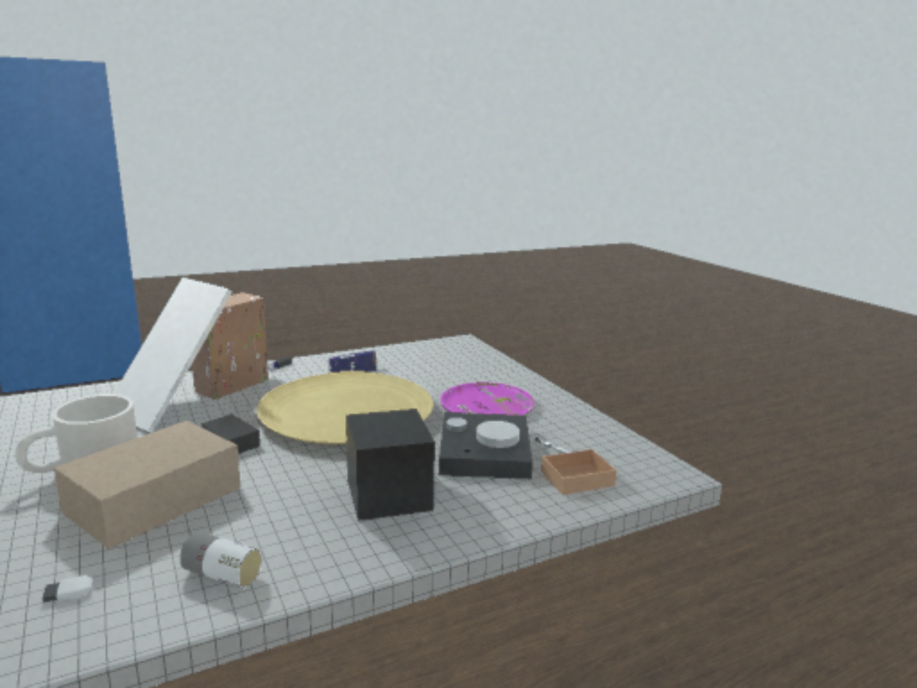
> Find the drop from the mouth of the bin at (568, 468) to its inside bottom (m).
0.018
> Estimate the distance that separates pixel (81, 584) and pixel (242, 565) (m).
0.133
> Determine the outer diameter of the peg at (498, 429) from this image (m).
0.051
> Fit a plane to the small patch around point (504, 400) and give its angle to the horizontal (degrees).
2
